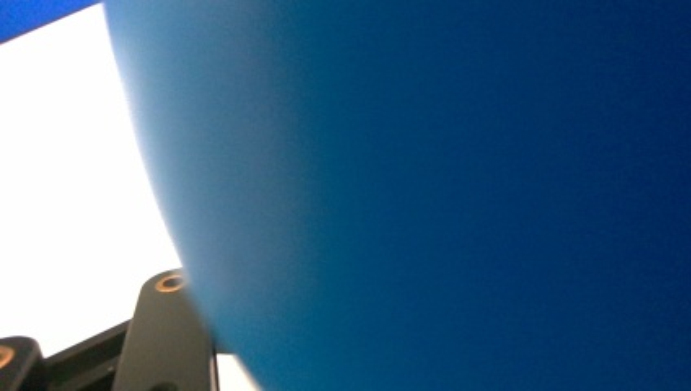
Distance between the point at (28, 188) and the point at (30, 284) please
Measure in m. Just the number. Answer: 0.066
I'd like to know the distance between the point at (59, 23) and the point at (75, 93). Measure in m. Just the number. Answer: 0.113
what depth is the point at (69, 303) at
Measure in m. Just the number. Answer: 0.162
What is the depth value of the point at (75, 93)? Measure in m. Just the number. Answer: 0.252
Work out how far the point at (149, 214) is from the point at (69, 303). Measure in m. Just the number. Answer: 0.053
